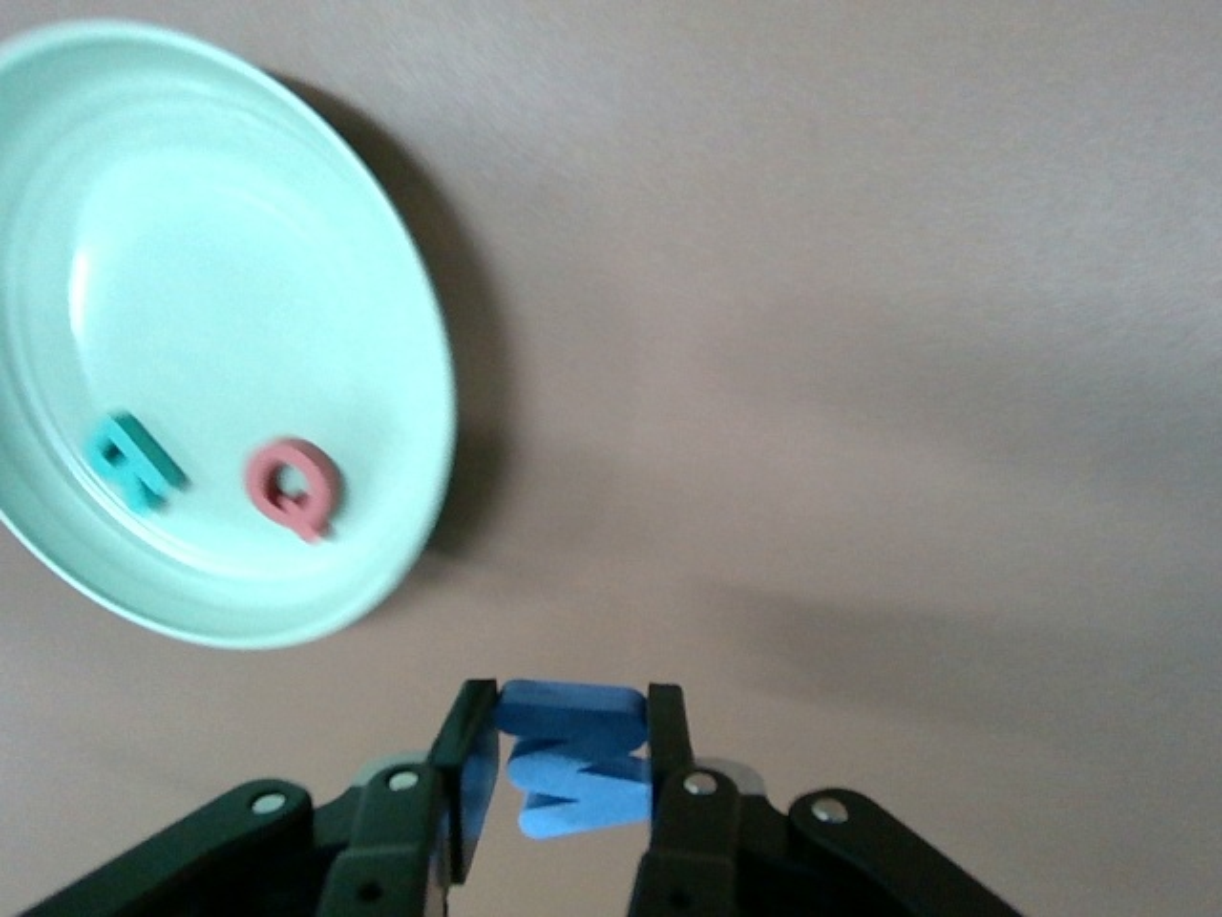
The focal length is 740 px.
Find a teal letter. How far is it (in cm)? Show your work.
Pixel: (138, 459)
Endpoints: (99, 427), (167, 502)
Span in pixels = sqrt((167 - 99)^2 + (502 - 427)^2) = 101 px
Real span: about 3.5 cm
Distance = focal length * real span / span in pixels = 740 * 3.5 / 101 = 25.6 cm
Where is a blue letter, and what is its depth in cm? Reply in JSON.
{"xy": [571, 759], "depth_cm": 15.6}
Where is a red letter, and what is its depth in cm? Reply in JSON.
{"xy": [294, 486], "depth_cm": 26.5}
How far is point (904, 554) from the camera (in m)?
0.238
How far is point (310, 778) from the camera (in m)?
0.320
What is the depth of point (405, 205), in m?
0.231
